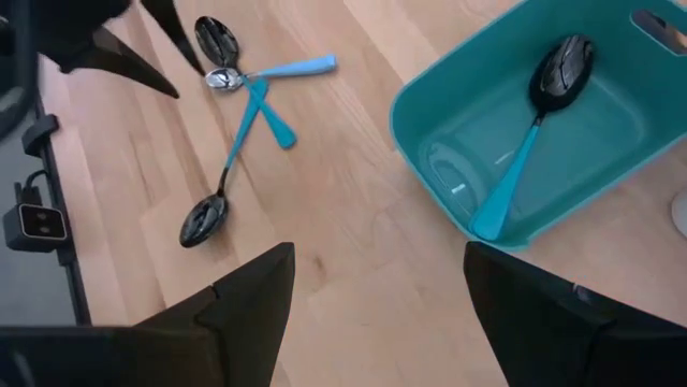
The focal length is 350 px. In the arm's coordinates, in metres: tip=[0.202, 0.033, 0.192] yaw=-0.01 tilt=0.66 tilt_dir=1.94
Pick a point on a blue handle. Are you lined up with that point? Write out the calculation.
Blue handle: pixel (282, 132)
Where the gripper would land if lowered vertically: (421, 273)
Error right in the picture ≈ -0.138 m
Error up in the picture ≈ 0.148 m
Picture right, in the arm's axes = (cos(yaw), sin(yaw)) = (cos(-0.01), sin(-0.01)) = (1.000, -0.010)
Picture up, in the arm's axes = (-sin(yaw), cos(yaw)) = (0.010, 1.000)
Move = error right × picture right + error up × picture up = -0.138 × (1.000, -0.010) + 0.148 × (0.010, 1.000) = (-0.137, 0.149) m
Goal = tip + move = (0.202, 0.033) + (-0.137, 0.149) = (0.065, 0.182) m
Length of the move = √((-0.137)² + 0.149²) = 0.202 m
Lined up (within 0.02 m)? 0.202 ≥ 0.02, so no
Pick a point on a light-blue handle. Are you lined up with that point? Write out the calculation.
Light-blue handle: pixel (316, 66)
Where the gripper would land if lowered vertically: (421, 273)
Error right in the picture ≈ -0.102 m
Error up in the picture ≈ 0.221 m
Picture right, in the arm's axes = (cos(yaw), sin(yaw)) = (cos(-0.01), sin(-0.01)) = (1.000, -0.010)
Picture up, in the arm's axes = (-sin(yaw), cos(yaw)) = (0.010, 1.000)
Move = error right × picture right + error up × picture up = -0.102 × (1.000, -0.010) + 0.221 × (0.010, 1.000) = (-0.100, 0.222) m
Goal = tip + move = (0.202, 0.033) + (-0.100, 0.222) = (0.102, 0.255) m
Length of the move = √((-0.100)² + 0.222²) = 0.243 m
Lined up (within 0.02 m)? 0.243 ≥ 0.02, so no
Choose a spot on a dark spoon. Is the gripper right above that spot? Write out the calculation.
Dark spoon: pixel (559, 80)
Where the gripper would land if lowered vertically: (421, 273)
Error right in the picture ≈ 0.122 m
Error up in the picture ≈ 0.157 m
Picture right, in the arm's axes = (cos(yaw), sin(yaw)) = (cos(-0.01), sin(-0.01)) = (1.000, -0.010)
Picture up, in the arm's axes = (-sin(yaw), cos(yaw)) = (0.010, 1.000)
Move = error right × picture right + error up × picture up = 0.122 × (1.000, -0.010) + 0.157 × (0.010, 1.000) = (0.124, 0.156) m
Goal = tip + move = (0.202, 0.033) + (0.124, 0.156) = (0.326, 0.189) m
Length of the move = √(0.124² + 0.156²) = 0.199 m
Lined up (within 0.02 m)? 0.199 ≥ 0.02, so no
